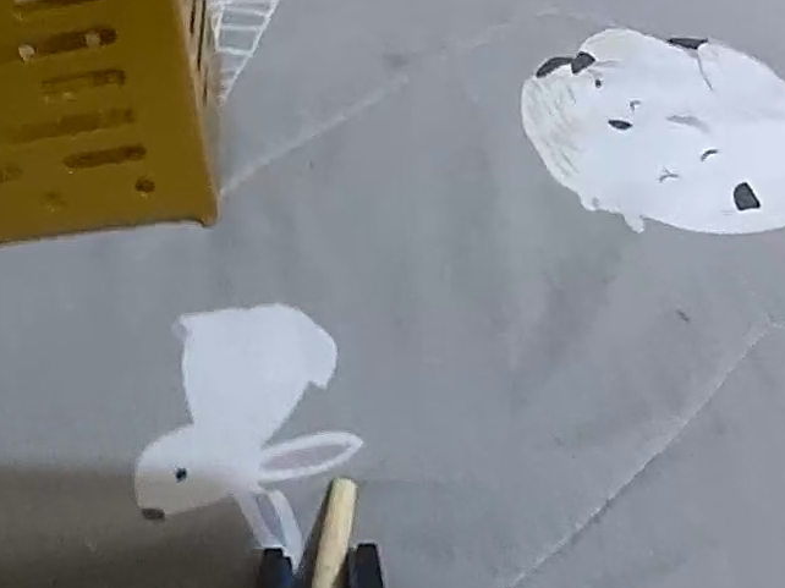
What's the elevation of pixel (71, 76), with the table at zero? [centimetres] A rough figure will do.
4
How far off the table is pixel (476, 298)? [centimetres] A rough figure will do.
0
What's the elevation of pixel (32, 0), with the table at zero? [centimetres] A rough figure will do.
6
